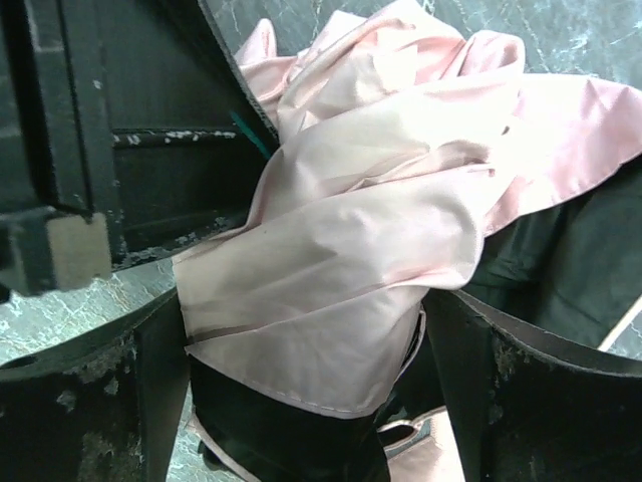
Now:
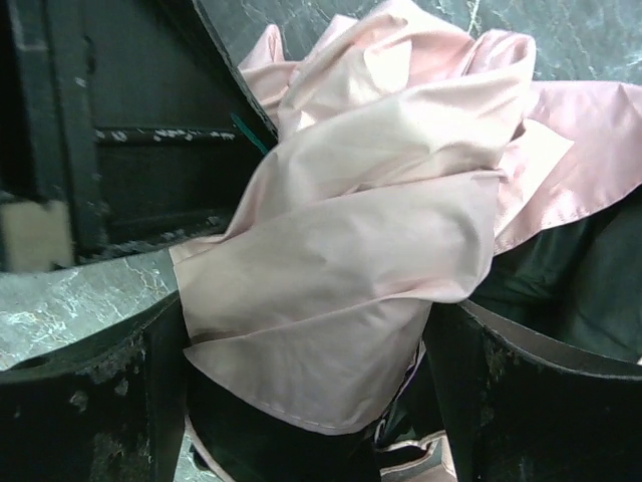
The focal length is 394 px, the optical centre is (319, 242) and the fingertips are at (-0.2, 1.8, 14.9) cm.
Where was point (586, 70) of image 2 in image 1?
[534, 53]
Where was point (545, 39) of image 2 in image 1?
[496, 21]
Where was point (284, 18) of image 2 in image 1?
[276, 11]
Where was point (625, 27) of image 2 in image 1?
[570, 11]
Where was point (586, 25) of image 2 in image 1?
[534, 8]
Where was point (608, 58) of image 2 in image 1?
[555, 42]
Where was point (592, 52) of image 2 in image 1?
[540, 35]
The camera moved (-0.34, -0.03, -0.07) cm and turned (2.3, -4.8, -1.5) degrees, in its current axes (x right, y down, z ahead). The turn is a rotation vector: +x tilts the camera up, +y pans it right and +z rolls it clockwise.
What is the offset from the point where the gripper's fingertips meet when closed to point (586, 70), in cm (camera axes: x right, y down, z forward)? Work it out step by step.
Same point in image 1: (534, 53)
Lens distortion: small
Corrected for the turn = (534, 53) rotated by (-2.3, 4.8, 1.5) degrees = (579, 69)
Parallax in x = 579 − 586 = -7 px, too small to triangulate
Depth by eye ≈ 17.8 cm
Right of the camera = (x − centre x) × depth ÷ focal length = (586 − 319) × 17.8 ÷ 394 = 12.1 cm
Down from the camera = (y − centre y) × depth ÷ focal length = (70 − 242) × 17.8 ÷ 394 = -7.8 cm
Offset = (right, down, depth) − fingertips = (12.1, -7.8, 17.8) − (-0.2, 1.8, 14.9) = (12.3, -9.6, 2.9) cm
Would the fingertips close on that exact spot? no
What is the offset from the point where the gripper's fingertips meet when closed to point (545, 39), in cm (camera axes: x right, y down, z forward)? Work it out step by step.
Same point in image 1: (496, 21)
Lens distortion: small
Corrected for the turn = (496, 21) rotated by (-2.3, 4.8, 1.5) degrees = (539, 38)
Parallax in x = 539 − 545 = -6 px, too small to triangulate
Depth by eye ≈ 17.1 cm
Right of the camera = (x − centre x) × depth ÷ focal length = (545 − 319) × 17.1 ÷ 394 = 9.8 cm
Down from the camera = (y − centre y) × depth ÷ focal length = (39 − 242) × 17.1 ÷ 394 = -8.8 cm
Offset = (right, down, depth) − fingertips = (9.8, -8.8, 17.1) − (-0.2, 1.8, 14.9) = (10.0, -10.6, 2.2) cm
Would the fingertips close on that exact spot? no
